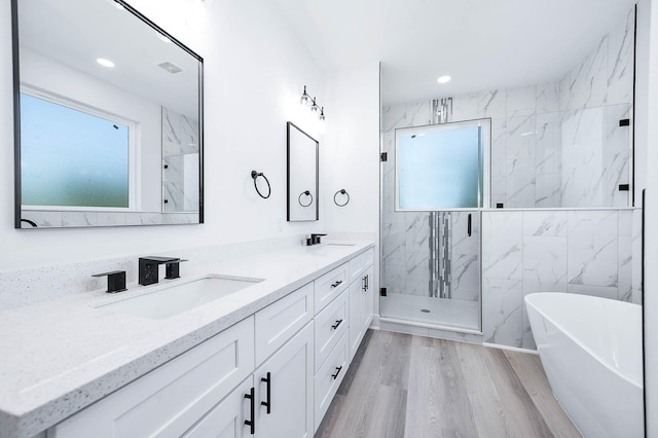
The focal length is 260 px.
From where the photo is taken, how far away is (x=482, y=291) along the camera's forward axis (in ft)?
8.15

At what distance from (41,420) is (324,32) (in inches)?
109

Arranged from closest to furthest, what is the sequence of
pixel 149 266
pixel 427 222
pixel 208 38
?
pixel 149 266 < pixel 208 38 < pixel 427 222

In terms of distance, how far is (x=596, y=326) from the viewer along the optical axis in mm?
1878

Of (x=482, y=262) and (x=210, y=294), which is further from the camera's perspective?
(x=482, y=262)

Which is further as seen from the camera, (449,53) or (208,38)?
(449,53)

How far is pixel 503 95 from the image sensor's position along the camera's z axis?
336 centimetres

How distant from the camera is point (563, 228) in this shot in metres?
2.25

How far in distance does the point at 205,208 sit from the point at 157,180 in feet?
0.92

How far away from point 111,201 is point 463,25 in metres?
2.79

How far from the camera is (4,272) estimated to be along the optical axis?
72 cm

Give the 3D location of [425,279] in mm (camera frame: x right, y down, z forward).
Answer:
(1313, 822, 3598)

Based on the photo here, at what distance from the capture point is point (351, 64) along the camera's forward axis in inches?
110

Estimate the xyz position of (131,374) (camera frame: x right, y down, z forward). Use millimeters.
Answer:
(-346, 272, 460)

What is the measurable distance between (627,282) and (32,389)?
3.31 meters

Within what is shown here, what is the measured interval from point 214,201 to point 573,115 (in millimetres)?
3310

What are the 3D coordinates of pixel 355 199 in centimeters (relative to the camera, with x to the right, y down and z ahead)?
(28, -20, 283)

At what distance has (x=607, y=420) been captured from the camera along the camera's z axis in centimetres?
118

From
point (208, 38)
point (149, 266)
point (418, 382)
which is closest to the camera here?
point (149, 266)

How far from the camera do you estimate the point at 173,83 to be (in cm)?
123

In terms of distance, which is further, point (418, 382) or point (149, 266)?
point (418, 382)

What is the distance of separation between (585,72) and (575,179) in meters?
1.14

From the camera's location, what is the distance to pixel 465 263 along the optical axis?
3451mm
